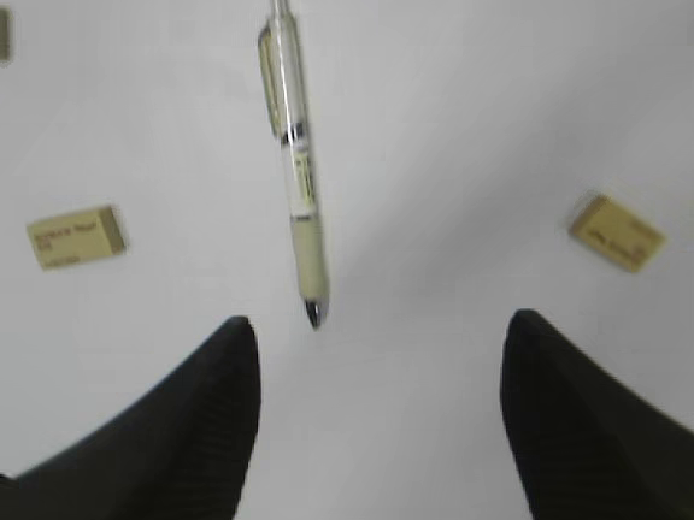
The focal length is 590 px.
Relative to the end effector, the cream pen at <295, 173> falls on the left.
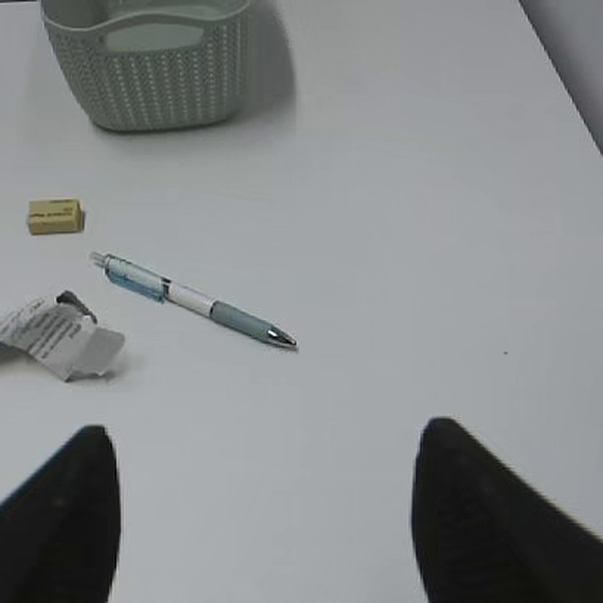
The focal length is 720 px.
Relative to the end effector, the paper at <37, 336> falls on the left.
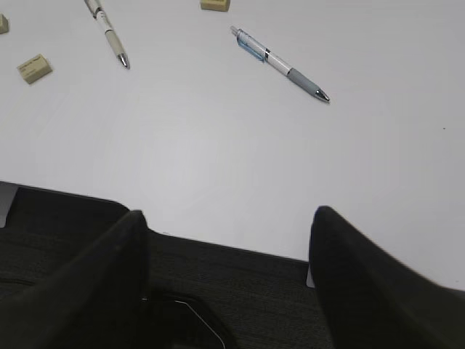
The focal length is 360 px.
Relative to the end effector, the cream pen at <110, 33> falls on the left.
